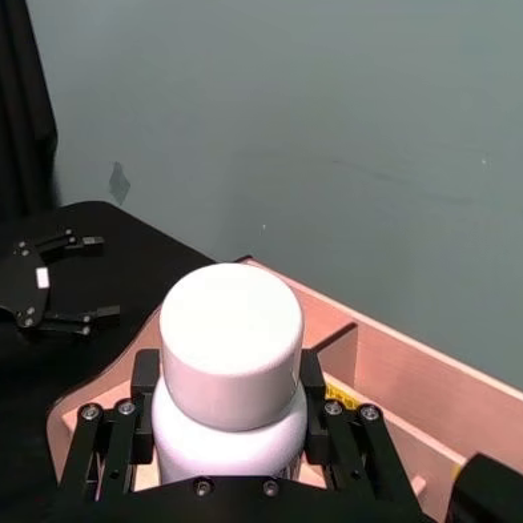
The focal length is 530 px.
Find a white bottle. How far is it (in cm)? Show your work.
Position in the image: (229, 397)
Edges: (163, 374), (299, 368)
Size in pixels = √((299 - 163)² + (374 - 368)²) = 136 px
Actual size ≈ 3.1 cm
Distance from the camera = focal length · actual size / size in pixels = 530 · 3.1 / 136 = 12.1 cm
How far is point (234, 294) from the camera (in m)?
0.127
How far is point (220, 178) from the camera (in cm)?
67.0
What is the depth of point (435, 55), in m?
0.411
